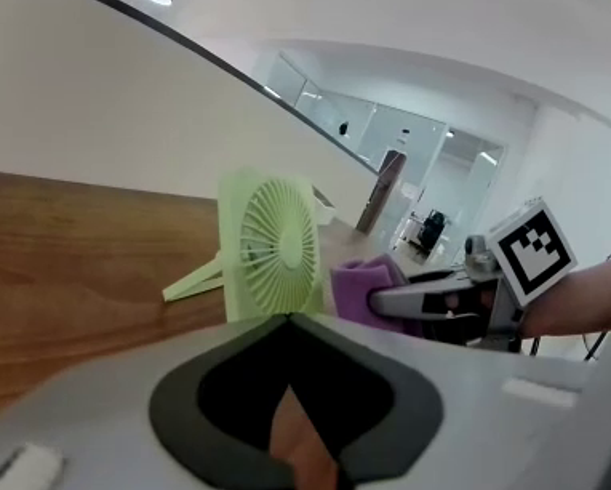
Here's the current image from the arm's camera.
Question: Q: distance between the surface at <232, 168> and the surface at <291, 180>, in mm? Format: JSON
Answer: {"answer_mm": 348}

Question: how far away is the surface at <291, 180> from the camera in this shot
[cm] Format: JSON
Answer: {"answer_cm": 21.0}

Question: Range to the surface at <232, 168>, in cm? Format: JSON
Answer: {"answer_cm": 50.4}

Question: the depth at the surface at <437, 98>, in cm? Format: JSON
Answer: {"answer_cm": 306.6}

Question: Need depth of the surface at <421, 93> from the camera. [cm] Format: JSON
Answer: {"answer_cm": 315.0}

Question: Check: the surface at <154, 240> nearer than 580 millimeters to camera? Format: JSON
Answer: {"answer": true}

